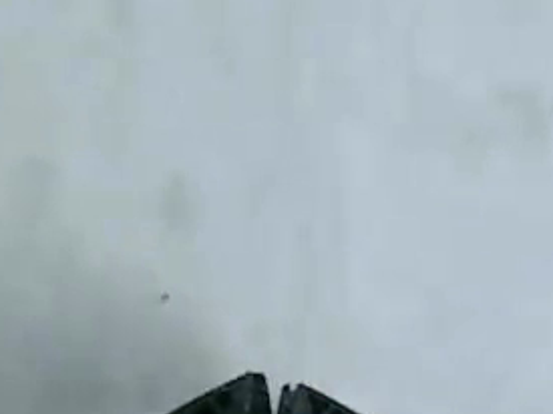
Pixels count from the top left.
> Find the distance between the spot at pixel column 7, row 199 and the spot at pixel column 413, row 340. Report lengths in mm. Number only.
75
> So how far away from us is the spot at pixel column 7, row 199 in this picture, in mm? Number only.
144
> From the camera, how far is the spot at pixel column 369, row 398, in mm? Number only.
161
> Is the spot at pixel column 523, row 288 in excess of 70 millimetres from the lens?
yep
